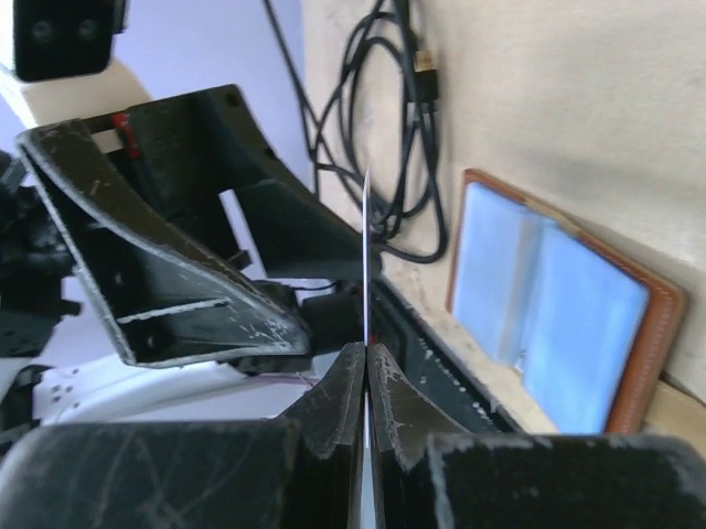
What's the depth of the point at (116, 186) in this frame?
182 mm.

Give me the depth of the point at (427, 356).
397 mm.

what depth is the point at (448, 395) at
368 mm.

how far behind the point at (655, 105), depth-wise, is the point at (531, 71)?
61 mm.

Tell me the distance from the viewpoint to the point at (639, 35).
174 mm.

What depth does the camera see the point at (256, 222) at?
246 mm.

